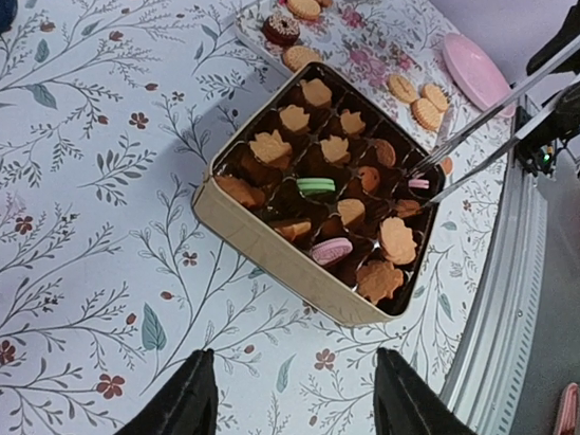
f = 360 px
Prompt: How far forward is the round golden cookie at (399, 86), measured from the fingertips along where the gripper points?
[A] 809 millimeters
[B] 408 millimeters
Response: B

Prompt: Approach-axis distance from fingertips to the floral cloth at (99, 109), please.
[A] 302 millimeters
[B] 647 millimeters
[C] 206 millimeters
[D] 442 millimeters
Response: C

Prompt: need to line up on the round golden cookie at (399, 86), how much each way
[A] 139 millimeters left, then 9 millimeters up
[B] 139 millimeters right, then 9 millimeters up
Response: B

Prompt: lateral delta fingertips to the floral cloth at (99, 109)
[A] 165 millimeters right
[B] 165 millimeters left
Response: B

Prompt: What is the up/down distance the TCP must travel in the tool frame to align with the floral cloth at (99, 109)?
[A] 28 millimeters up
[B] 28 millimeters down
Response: A

